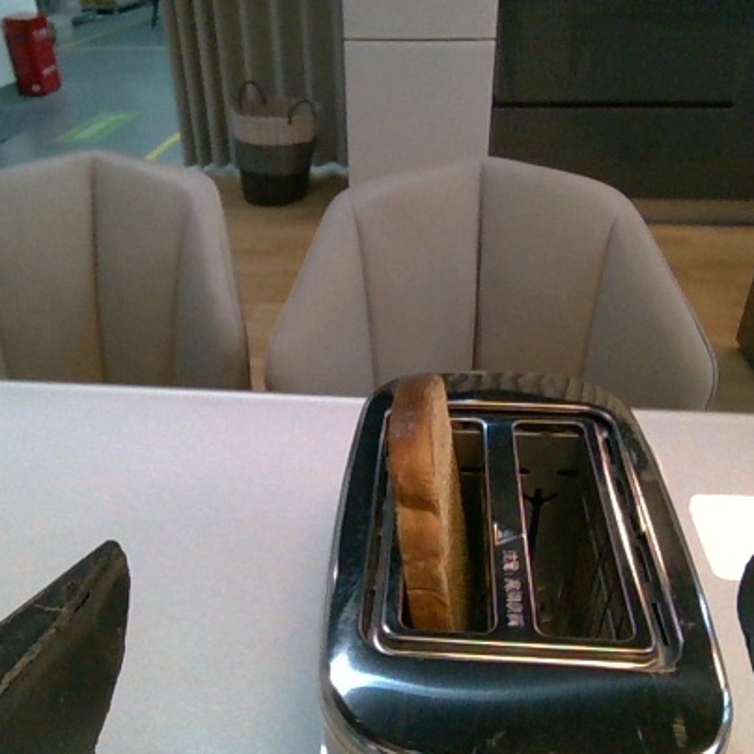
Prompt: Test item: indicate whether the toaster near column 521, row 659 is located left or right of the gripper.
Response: I'd say right.

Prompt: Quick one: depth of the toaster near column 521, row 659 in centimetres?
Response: Looks like 27.1 centimetres.

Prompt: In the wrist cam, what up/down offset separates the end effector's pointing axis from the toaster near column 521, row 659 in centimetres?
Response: Shift 14.7 centimetres down to line up.

